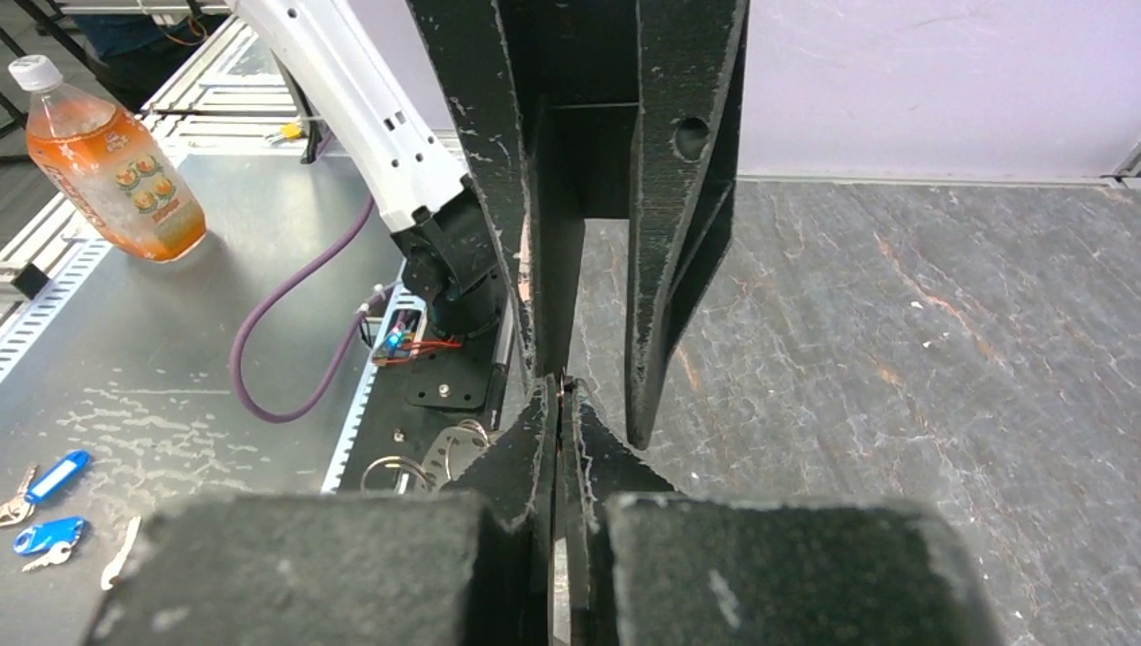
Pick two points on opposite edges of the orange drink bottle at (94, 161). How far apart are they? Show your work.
Physical size ≈ 9.5 cm
Opposite edges: (62, 191), (138, 122)
Size in the image = √((138 − 62)² + (191 − 122)²) = 103 px
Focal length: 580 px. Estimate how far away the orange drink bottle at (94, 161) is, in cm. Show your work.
Distance from the camera = focal length × physical size / size in the image = 580 × 9.5 / 103 = 53.5 cm
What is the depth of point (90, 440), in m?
0.49
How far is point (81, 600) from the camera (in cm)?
41.0
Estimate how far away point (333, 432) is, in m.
0.49
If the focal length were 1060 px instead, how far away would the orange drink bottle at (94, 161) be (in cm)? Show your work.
Distance from the camera = focal length × physical size / size in the image = 1060 × 9.5 / 103 = 97.8 cm
